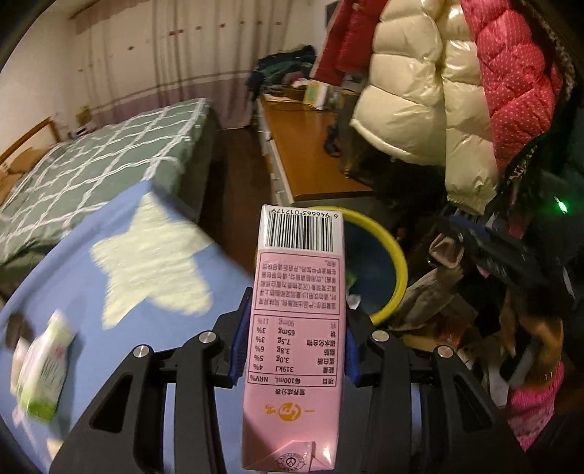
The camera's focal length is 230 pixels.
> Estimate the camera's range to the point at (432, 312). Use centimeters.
50.8 centimetres.
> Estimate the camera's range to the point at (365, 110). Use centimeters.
42.7 centimetres.
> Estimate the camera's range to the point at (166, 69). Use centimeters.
177.7 centimetres.
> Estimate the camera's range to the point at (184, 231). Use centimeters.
28.7 centimetres.
